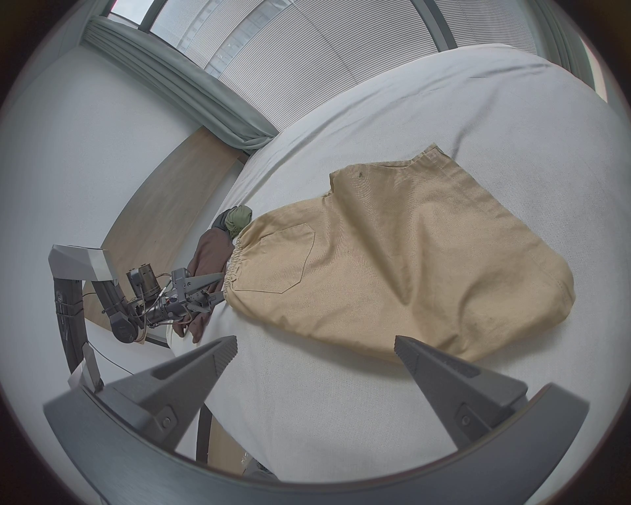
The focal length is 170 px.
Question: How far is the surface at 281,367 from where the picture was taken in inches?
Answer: 7.9

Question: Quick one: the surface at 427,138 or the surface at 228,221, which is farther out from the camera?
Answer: surface at 228,221

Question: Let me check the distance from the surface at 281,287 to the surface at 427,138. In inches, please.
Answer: 13.2

